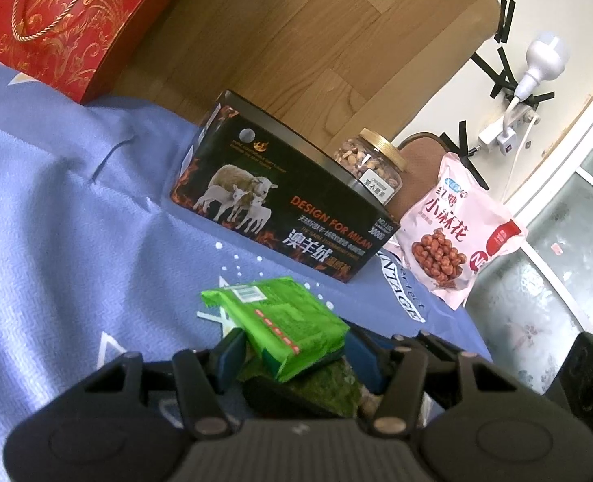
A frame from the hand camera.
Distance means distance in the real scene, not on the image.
point (510,463) to point (85,168) dist:
244 millimetres
depth at point (85,168):
165 millimetres
distance camera to point (101,223):
145 millimetres
